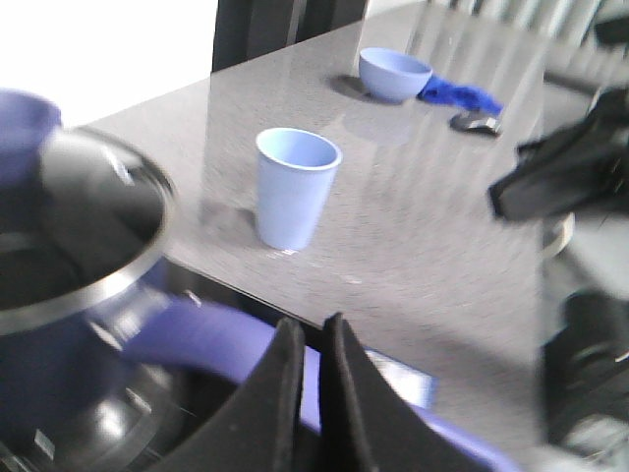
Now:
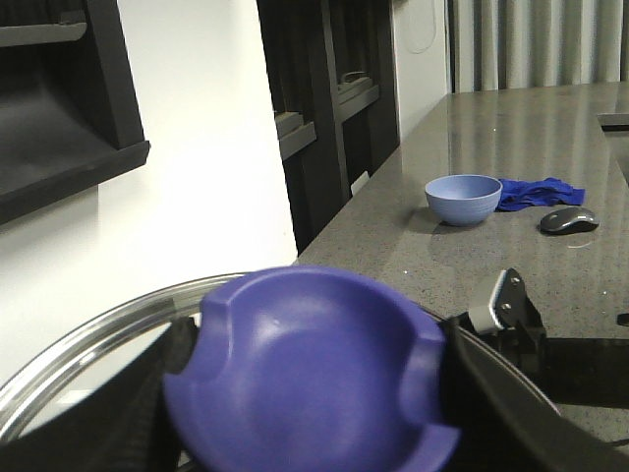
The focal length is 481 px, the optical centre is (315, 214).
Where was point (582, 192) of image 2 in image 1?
[500, 107]
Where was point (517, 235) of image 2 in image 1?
[427, 122]
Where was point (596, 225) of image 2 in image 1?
[498, 135]
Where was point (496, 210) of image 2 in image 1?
[418, 98]
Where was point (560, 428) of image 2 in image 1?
on the gripper
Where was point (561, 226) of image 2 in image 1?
[468, 127]
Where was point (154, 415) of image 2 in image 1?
on the gripper
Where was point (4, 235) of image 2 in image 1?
out of view
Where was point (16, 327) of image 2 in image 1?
out of view
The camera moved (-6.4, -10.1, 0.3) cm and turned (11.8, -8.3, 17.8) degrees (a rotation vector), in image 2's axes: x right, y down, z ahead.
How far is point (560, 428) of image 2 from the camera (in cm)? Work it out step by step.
Match in image 1: it moves with the camera, so can't triangulate
Depth: about 6.8 cm
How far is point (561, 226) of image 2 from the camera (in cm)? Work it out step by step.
Match in image 1: (468, 127)
Lens distortion: small
Without the rotation = (468, 127) rotated by (-11.8, 8.3, -17.8) degrees = (522, 169)
Parallax in y = 169 - 226 = -57 px
Pixels from centre = 169 - 214 = -45 px
Depth = (focal length * move down - pixels from centre * move ahead) / parallax = (481 * (-10.1) - (-45) * 0.3) / (-57) = (-4858.1 - (-13.5)) / (-57) = -4844.6 / (-57) = 85.0 cm
